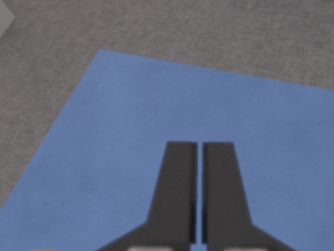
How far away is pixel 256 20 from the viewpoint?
178.0 centimetres

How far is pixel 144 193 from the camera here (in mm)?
440

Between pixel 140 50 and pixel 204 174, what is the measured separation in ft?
6.05

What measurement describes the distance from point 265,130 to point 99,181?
6.49 inches

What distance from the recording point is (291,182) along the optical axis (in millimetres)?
396

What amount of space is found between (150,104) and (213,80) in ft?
0.23

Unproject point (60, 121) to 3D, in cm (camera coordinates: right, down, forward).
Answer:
(-11.5, -0.5, 52.2)

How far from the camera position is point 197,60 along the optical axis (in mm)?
1775

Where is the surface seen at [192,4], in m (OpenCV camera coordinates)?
(0.103, -0.494, 1.941)

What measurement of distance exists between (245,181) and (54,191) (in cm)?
19.0

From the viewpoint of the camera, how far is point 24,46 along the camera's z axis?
215.9cm

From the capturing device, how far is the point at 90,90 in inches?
20.93

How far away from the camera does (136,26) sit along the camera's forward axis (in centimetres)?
198.4

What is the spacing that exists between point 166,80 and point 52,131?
13.4cm

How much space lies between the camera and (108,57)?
54.8 centimetres

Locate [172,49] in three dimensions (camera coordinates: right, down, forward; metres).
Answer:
(0.020, -0.293, 1.846)

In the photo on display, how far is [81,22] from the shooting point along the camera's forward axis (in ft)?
6.94
